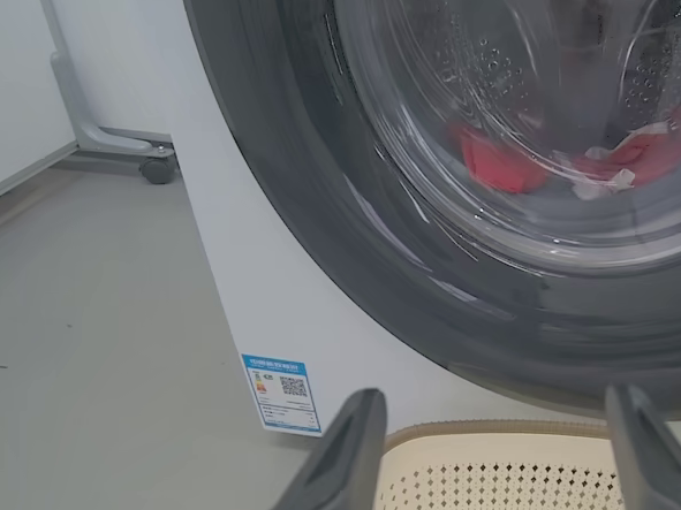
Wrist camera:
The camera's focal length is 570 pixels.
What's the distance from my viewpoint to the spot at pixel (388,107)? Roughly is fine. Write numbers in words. forty-two centimetres
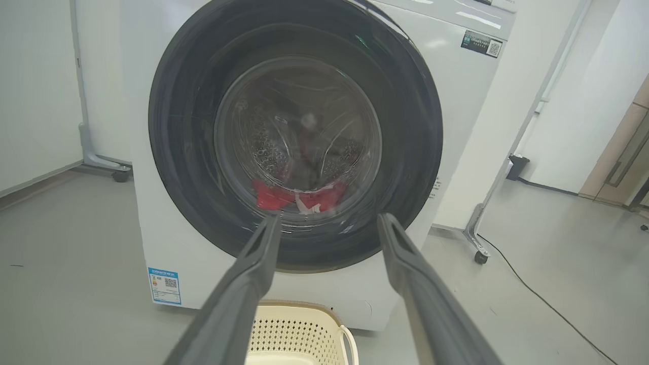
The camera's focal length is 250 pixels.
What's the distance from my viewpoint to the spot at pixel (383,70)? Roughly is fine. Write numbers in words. thirty-seven centimetres
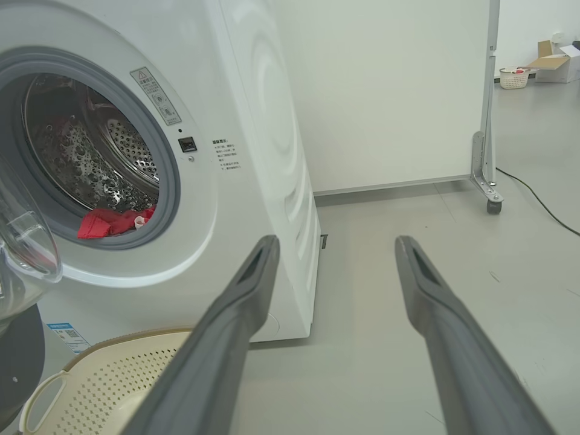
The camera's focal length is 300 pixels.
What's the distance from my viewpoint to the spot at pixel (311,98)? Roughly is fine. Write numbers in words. ninety-five centimetres
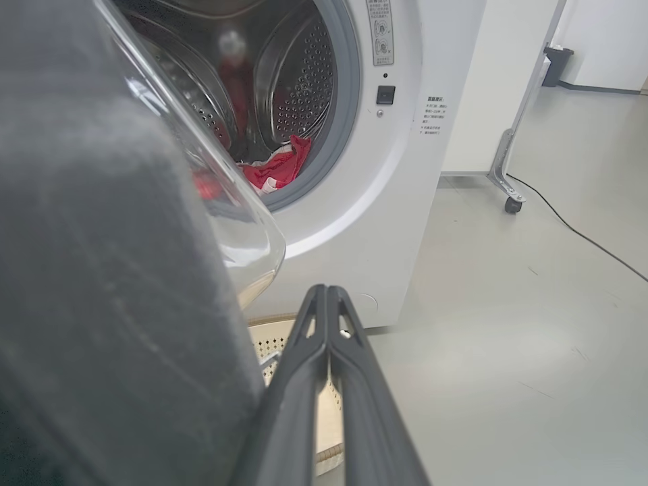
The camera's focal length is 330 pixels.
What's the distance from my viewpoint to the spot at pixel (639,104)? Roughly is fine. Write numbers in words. two hundred fifty-one centimetres
